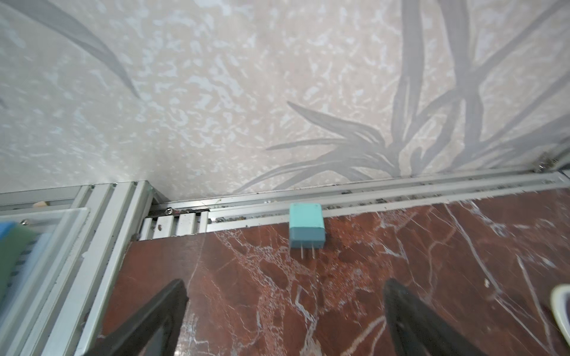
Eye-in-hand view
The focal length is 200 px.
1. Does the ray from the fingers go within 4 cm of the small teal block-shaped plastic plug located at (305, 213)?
No.
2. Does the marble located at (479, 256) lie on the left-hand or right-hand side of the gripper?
That's right.
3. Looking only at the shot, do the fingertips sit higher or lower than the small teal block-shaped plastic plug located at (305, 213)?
In the shot, the fingertips appear lower than the small teal block-shaped plastic plug located at (305, 213).
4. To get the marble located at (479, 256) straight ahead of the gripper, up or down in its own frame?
For pointing at the marble located at (479, 256), the required vertical shift in the gripper's frame is down.
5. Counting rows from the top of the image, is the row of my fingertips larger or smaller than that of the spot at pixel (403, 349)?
The row number is smaller for the fingertips.
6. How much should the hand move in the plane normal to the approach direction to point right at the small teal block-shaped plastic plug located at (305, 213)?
It's 2.9 cm right and 5.9 cm down in the gripper's frame.
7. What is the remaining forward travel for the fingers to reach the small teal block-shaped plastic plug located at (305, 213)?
13.8 cm along the approach axis.
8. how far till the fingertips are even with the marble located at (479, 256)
Around 11.3 cm to go.
